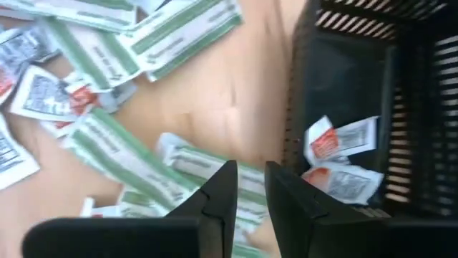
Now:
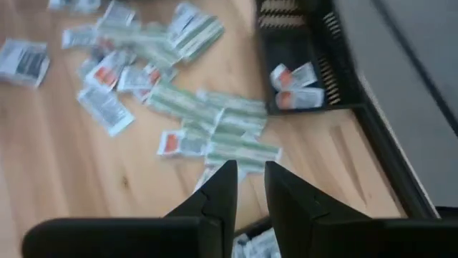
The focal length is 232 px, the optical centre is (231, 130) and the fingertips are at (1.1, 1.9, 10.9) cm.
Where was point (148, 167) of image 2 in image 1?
out of view
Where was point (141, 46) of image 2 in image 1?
[65, 30]
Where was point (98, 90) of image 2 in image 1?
out of view
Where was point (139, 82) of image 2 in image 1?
[52, 107]
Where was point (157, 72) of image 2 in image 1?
[89, 92]
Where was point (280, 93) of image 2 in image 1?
[312, 170]
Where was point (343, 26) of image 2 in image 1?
out of view
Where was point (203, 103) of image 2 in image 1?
[165, 168]
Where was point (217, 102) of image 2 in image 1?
[190, 169]
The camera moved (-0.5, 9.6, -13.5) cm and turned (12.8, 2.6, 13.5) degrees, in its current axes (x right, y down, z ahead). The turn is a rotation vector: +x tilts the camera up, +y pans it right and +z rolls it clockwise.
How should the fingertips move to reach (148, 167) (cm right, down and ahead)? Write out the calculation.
Same point in image 1: out of view, so can't triangulate
Estimated depth ≈ 25.0 cm
Right of the camera = (x − centre x) × depth ÷ focal length = (148 − 231) × 25.0 ÷ 232 = -8.9 cm
Down from the camera = (y − centre y) × depth ÷ focal length = (167 − 130) × 25.0 ÷ 232 = 4.0 cm
Offset = (right, down, depth) − fingertips = (-8.9, 4.0, 25.0) − (1.1, 1.9, 10.9) = (-10.0, 2.1, 14.1) cm
Would closing now pinch that exact spot? no
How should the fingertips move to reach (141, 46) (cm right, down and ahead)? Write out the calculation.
Same point in image 1: (65, 30)
Lens distortion: small
Without the rotation = (65, 30) rotated by (-12.8, -2.6, -13.5) degrees = (45, 125)
Parallax in x = 45 − 141 = -96 px
Pixels from centre = 45 − 231 = -186 px
Depth = (focal length × move right − pixels from centre × move ahead) ÷ parallax = (232 × (-0.5) − (-186) × (-13.5)) ÷ (-96) = (-116 − 2511) ÷ (-96) = -2627 ÷ (-96) = 27.4 cm
Right of the camera = (x − centre x) × depth ÷ focal length = (141 − 231) × 27.4 ÷ 232 = -10.6 cm
Down from the camera = (y − centre y) × depth ÷ focal length = (46 − 130) × 27.4 ÷ 232 = -9.9 cm
Offset = (right, down, depth) − fingertips = (-10.6, -9.9, 27.4) − (1.1, 1.9, 10.9) = (-11.7, -11.8, 16.5) cm
Would closing now pinch that exact spot? no
